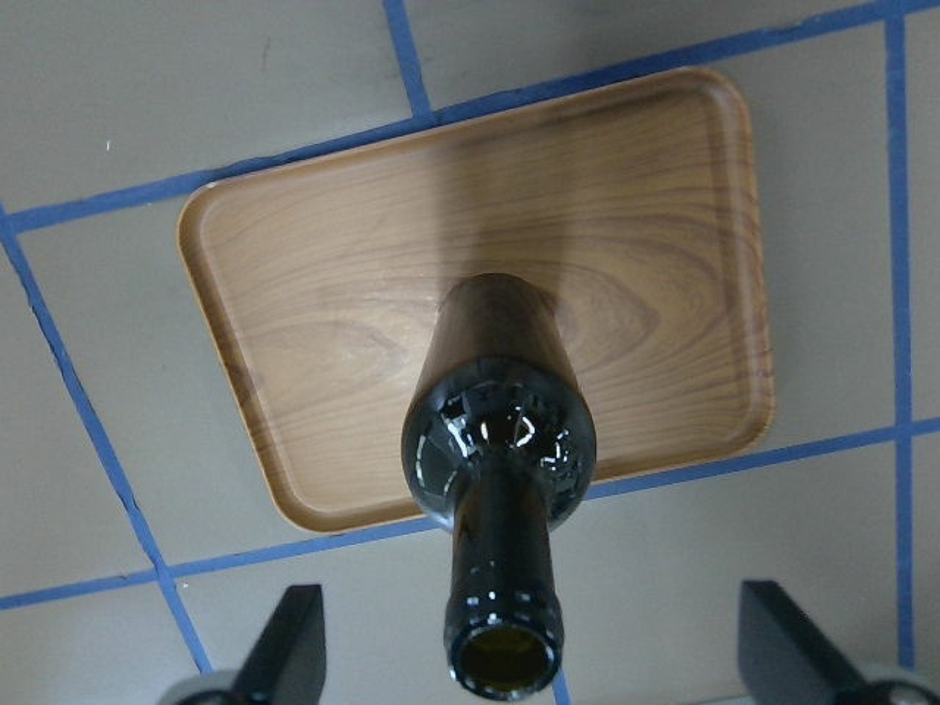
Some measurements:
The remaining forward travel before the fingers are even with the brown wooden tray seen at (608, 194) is 22.2 centimetres.
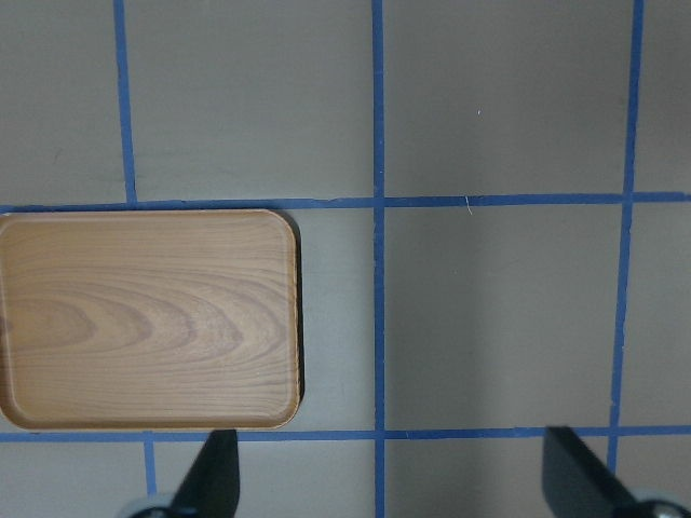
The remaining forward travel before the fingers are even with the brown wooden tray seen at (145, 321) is 34.1 centimetres.
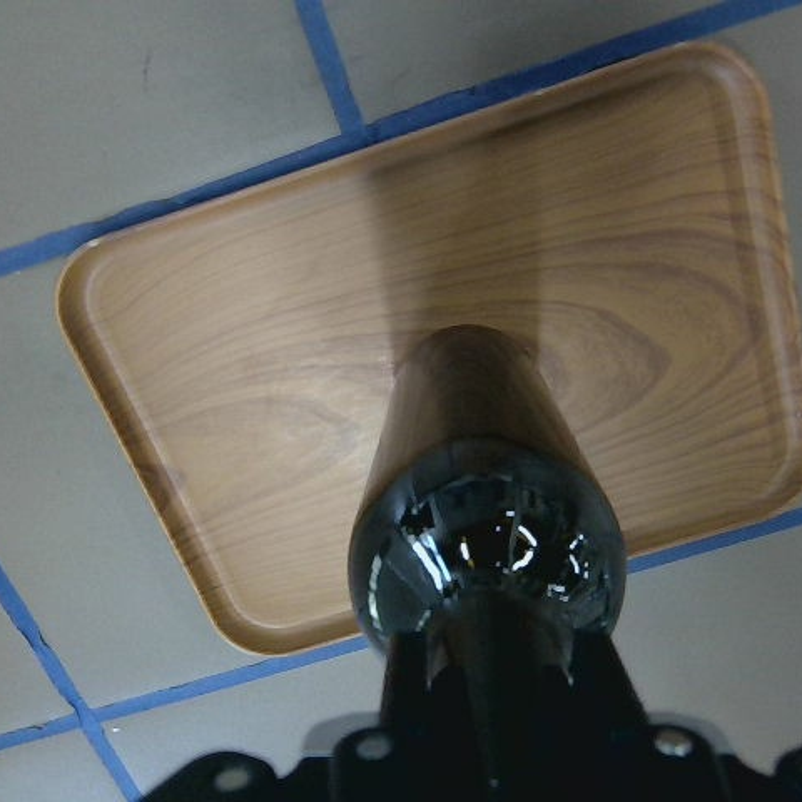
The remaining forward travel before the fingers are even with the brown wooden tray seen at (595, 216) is 18.8 centimetres.
